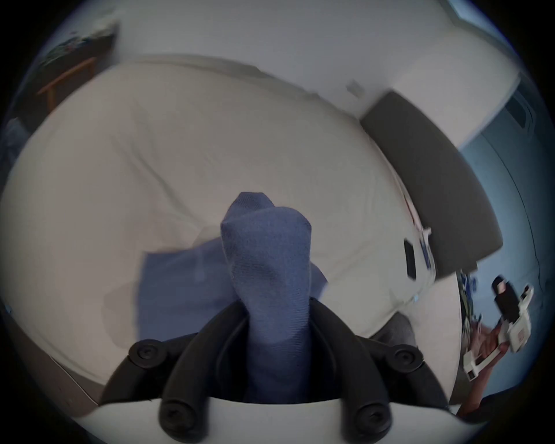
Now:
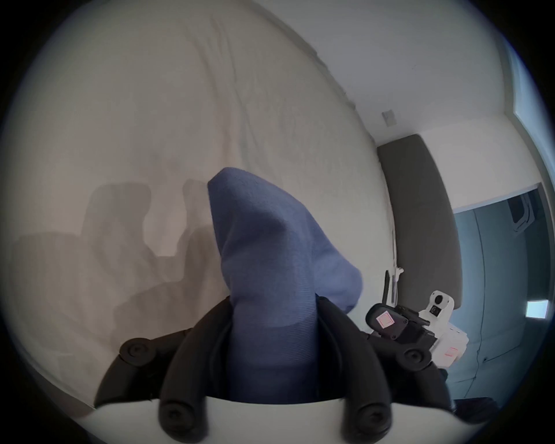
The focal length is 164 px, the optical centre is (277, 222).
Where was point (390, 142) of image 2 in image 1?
[367, 108]
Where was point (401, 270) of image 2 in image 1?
[429, 231]
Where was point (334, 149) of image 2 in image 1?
[270, 155]
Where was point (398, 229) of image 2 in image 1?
[409, 190]
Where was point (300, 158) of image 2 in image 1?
[215, 190]
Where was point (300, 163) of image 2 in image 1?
[215, 195]
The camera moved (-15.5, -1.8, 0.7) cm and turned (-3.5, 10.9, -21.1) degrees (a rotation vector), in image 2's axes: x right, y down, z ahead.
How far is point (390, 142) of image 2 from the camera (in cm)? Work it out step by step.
Match in image 1: (367, 108)
Lens distortion: too large to triangulate
Depth ~ 123.6 cm
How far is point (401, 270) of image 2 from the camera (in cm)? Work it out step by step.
Match in image 1: (429, 231)
Lens distortion: too large to triangulate
Depth ~ 85.2 cm
